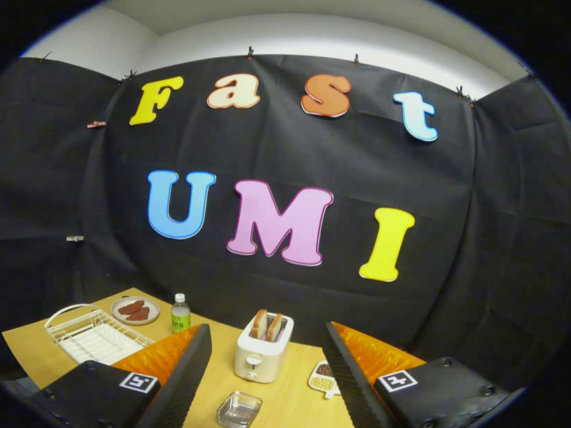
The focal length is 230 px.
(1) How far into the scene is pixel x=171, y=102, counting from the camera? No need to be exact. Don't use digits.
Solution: eight hundred fifty-seven millimetres
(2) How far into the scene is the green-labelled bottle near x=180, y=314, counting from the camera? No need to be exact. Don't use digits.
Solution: five hundred forty millimetres
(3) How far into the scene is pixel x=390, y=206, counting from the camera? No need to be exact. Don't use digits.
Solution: seven hundred forty-six millimetres
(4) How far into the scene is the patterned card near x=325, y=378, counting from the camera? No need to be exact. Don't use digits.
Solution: four hundred fifty-eight millimetres
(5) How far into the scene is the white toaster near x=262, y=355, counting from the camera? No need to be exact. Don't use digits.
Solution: four hundred twenty-one millimetres
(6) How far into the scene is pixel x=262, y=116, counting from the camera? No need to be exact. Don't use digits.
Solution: seven hundred ninety-eight millimetres
